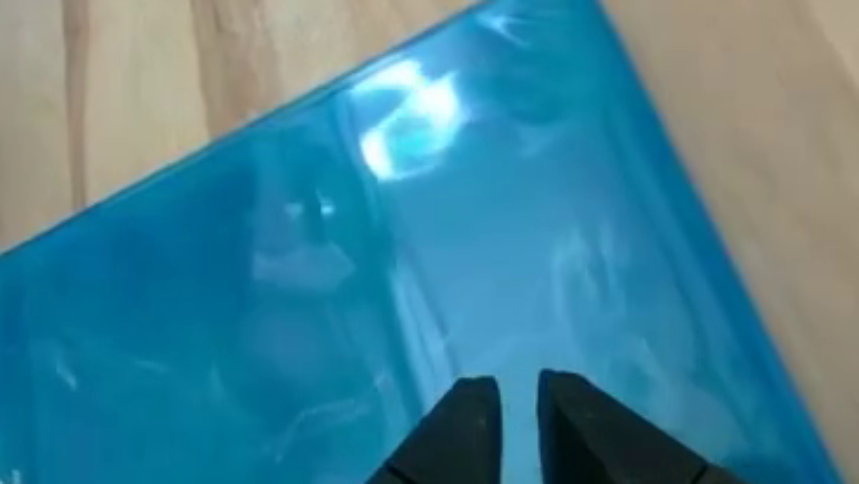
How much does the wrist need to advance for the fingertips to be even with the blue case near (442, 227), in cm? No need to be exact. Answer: approximately 5 centimetres
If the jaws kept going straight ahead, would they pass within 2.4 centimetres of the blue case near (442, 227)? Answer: yes
